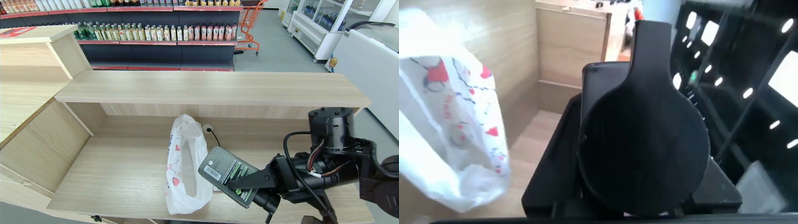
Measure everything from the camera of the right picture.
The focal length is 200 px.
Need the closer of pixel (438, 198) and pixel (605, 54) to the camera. pixel (438, 198)
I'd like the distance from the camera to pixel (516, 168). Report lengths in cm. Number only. 53.3
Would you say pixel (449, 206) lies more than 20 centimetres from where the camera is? yes
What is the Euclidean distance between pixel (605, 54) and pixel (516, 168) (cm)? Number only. 46.8
